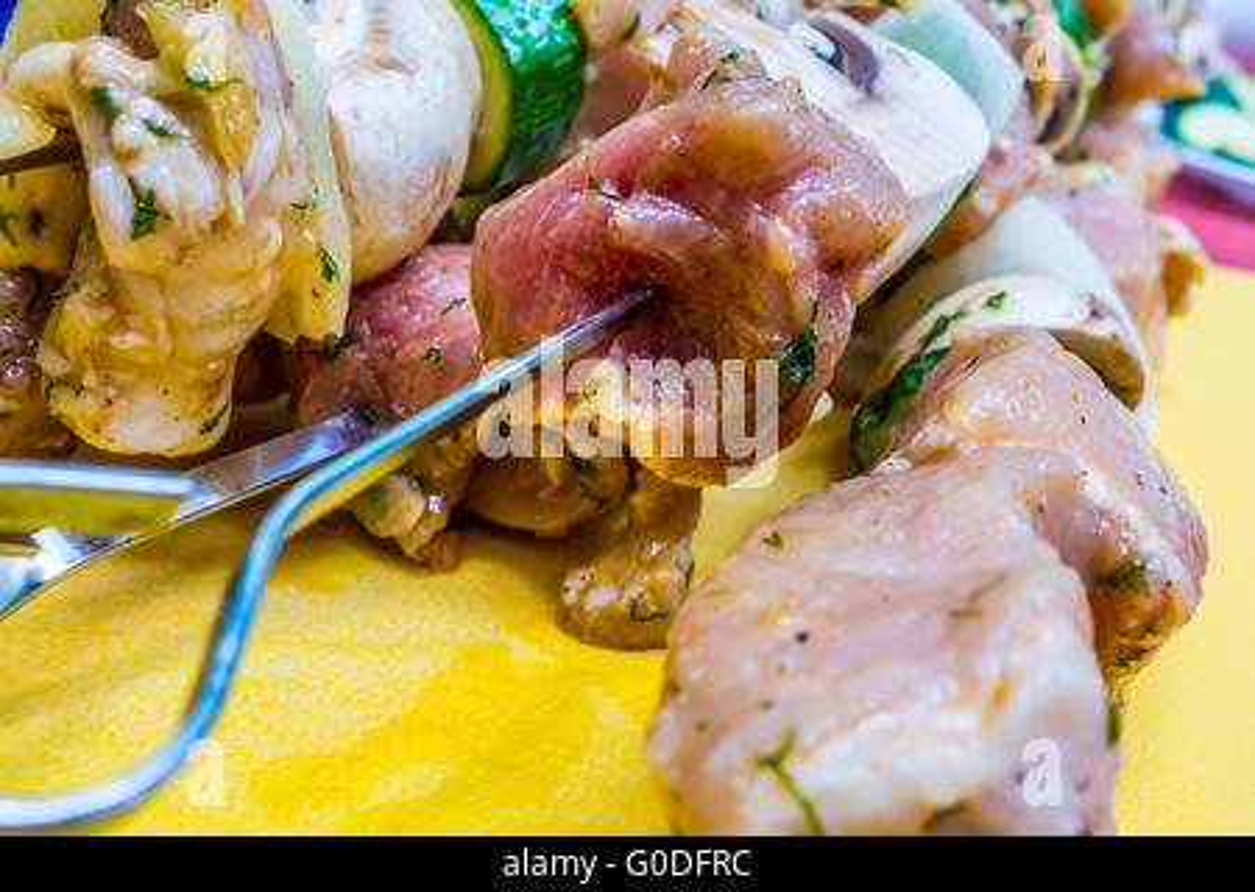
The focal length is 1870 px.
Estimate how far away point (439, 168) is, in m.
0.227
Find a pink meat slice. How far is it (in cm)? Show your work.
Location: (698, 243)
Edge pixels: (475, 299), (899, 188)
Size in the image = √((899 − 475)² + (299 − 188)²) = 438 px
True size ≈ 4.5 cm
Depth = focal length × true size ÷ size in the image = 1870 × 4.5 ÷ 438 = 19.2 cm
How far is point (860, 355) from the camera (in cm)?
28.0
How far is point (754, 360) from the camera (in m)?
0.193
